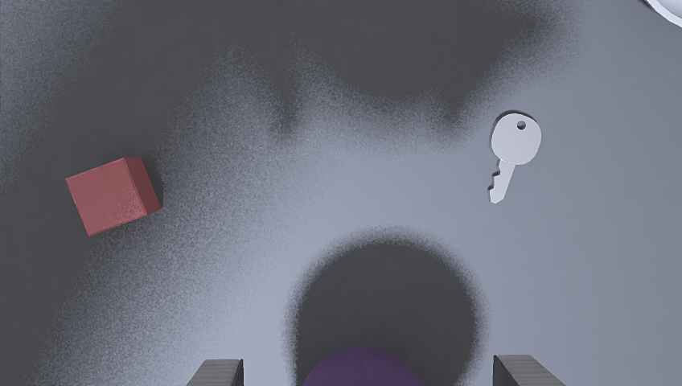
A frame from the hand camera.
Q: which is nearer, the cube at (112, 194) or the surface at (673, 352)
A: the cube at (112, 194)
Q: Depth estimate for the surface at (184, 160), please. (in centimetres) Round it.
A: 24 centimetres
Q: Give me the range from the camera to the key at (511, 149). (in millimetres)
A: 241 millimetres
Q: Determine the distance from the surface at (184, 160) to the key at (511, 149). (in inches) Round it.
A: 6 inches
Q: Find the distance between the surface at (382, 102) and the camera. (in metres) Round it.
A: 0.24 metres
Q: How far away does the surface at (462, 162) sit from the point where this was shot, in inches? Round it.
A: 10 inches
